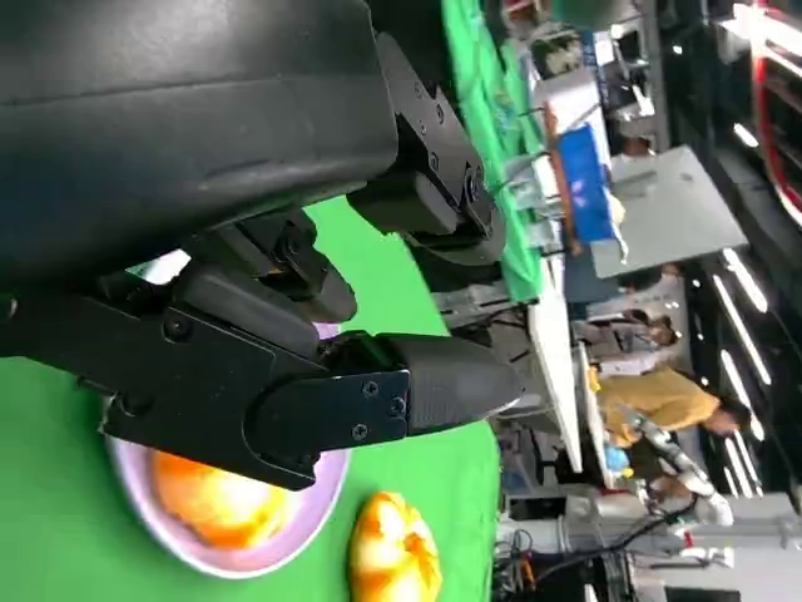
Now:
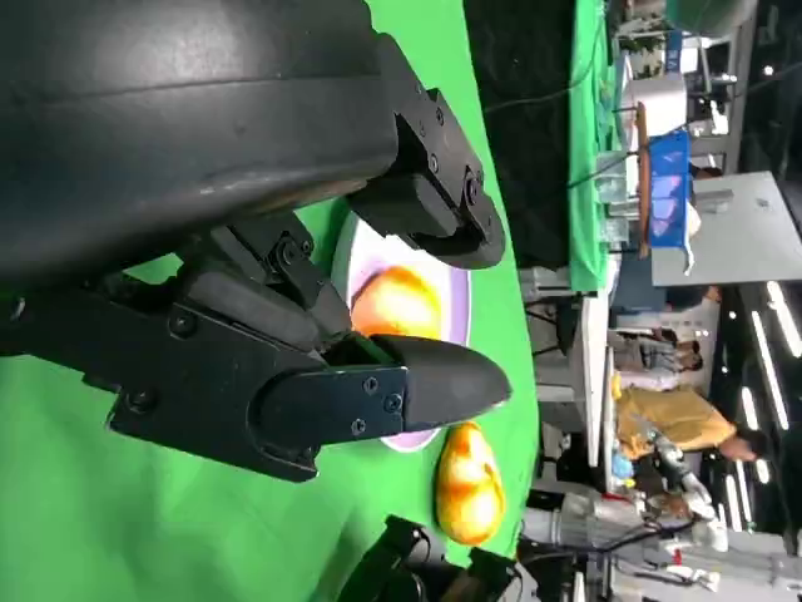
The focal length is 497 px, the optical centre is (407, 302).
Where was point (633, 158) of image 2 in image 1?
[545, 159]
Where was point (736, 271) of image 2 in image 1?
[675, 248]
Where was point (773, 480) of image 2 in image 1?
[769, 436]
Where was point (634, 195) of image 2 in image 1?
[553, 195]
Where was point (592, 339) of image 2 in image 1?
[546, 346]
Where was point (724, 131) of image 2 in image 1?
[651, 111]
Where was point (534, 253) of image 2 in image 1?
[467, 273]
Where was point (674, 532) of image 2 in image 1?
[678, 516]
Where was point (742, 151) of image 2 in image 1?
[671, 127]
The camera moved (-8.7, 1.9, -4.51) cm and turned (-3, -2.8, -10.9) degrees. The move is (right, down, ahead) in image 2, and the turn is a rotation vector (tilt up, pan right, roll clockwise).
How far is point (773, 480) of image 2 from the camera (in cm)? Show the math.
Match in image 1: (769, 436)
Lens distortion: small
With the camera's turn undone = (769, 436) rotated by (3, 2.8, 10.9) degrees = (770, 482)
Parallax in x = 770 - 773 = -3 px, too small to triangulate
Depth ~ 469.2 cm
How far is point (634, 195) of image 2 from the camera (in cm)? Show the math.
Match in image 1: (553, 195)
Lens distortion: small
With the camera's turn undone = (553, 195) rotated by (3, 2.8, 10.9) degrees = (602, 198)
Parallax in x = 602 - 634 = -32 px
Pixels from centre = 602 - 407 = 195 px
Depth = (focal length * move right - pixels from centre * move ahead) / parallax = (497 * (-8.7) - 195 * (-4.51)) / (-32) = (-4323.9 - (-879.45)) / (-32) = -3444.45 / (-32) = 107.6 cm
